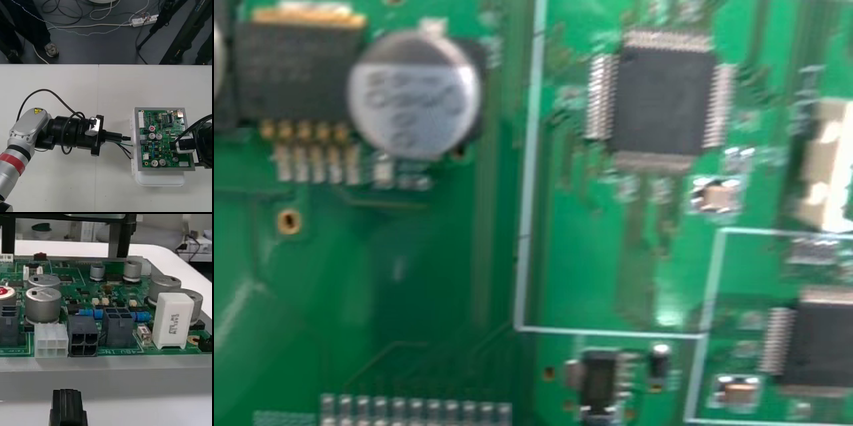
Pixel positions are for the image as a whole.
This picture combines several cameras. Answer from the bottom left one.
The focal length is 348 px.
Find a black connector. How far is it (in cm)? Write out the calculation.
Position in the image: (86, 334)
Endpoints: (82, 316), (82, 356)
Size in pixels = 356 − 316 = 40 px
Real size ≈ 1.9 cm
Distance = focal length × real size / size in pixels = 348 × 1.9 / 40 = 16.5 cm
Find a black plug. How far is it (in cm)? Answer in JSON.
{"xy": [67, 415], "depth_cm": 11.8}
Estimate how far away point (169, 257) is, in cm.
83.5
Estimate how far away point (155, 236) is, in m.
2.129
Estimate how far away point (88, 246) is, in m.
0.857
